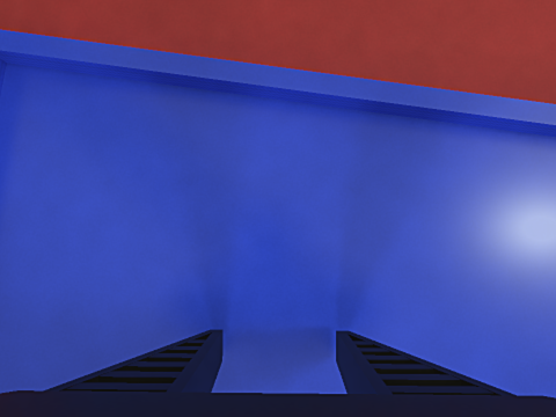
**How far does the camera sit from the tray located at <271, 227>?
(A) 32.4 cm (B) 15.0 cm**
B

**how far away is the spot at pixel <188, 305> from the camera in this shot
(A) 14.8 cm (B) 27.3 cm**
A

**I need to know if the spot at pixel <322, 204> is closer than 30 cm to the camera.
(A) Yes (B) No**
A

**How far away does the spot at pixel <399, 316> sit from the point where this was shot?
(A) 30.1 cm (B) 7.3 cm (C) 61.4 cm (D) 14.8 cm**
D

